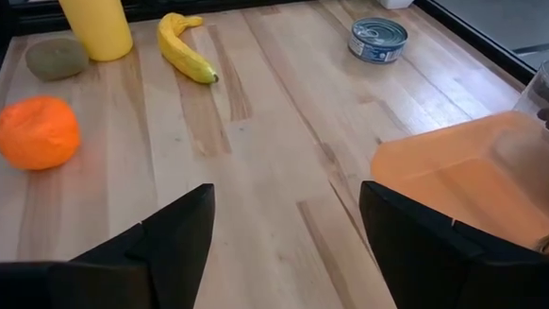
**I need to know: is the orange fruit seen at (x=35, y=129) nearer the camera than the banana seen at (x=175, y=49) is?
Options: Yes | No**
Yes

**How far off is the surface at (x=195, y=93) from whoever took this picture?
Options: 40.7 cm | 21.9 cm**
40.7 cm

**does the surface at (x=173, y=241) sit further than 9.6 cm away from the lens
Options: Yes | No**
No

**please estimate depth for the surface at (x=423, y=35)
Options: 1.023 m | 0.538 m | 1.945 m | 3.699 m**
0.538 m

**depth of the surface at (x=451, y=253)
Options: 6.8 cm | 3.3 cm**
6.8 cm

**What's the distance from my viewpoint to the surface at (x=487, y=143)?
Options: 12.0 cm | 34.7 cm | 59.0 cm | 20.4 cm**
34.7 cm

